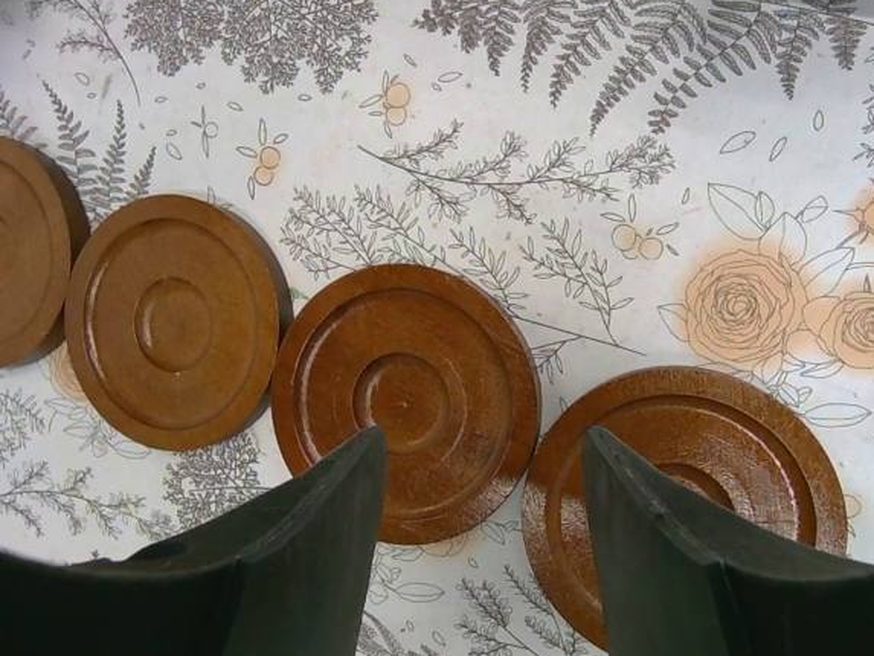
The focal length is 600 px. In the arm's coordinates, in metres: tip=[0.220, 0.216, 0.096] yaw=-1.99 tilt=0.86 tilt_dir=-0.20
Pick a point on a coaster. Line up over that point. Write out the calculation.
Coaster: at (401, 350)
Spot straight below the gripper: (535, 410)
Gap right in the image ≈ -0.053 m
Gap up in the image ≈ 0.022 m
Image right, in the arm's axes = (cos(yaw), sin(yaw)) = (cos(-1.99), sin(-1.99)) = (-0.407, -0.913)
Image up, in the arm's axes = (-sin(yaw), cos(yaw)) = (0.913, -0.407)
Move = gap right · image right + gap up · image up = -0.053 · (-0.407, -0.913) + 0.022 · (0.913, -0.407) = (0.042, 0.039) m
Goal = tip + move = (0.220, 0.216) + (0.042, 0.039) = (0.262, 0.255) m
Length of the move = √(0.042² + 0.039²) = 0.057 m
Lined up before the move (within 0.02 m)? 0.057 ≥ 0.02, so no
